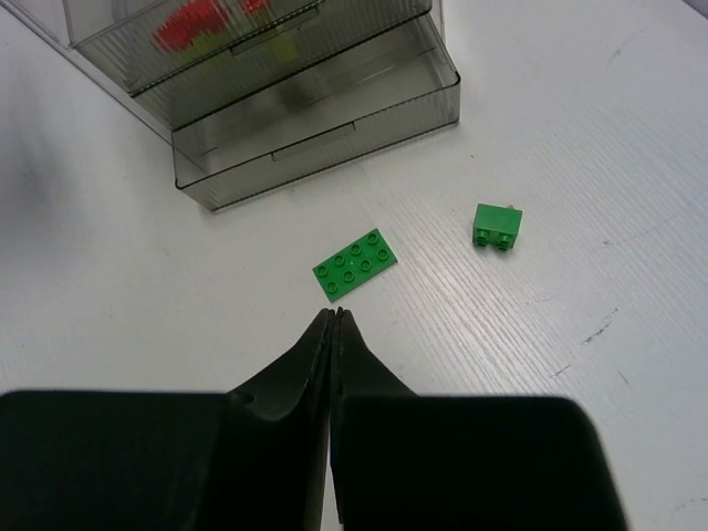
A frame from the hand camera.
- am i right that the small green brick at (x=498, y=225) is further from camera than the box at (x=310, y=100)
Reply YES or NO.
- NO
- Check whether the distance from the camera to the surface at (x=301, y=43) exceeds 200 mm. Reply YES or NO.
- YES
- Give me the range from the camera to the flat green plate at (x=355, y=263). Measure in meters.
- Somewhere near 0.353 m.
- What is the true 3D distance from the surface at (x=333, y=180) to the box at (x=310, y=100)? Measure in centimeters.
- Somewhere around 9.1 cm.
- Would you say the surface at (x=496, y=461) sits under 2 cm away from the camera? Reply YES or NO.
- NO
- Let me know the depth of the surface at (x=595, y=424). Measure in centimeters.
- That's 29.0 cm.
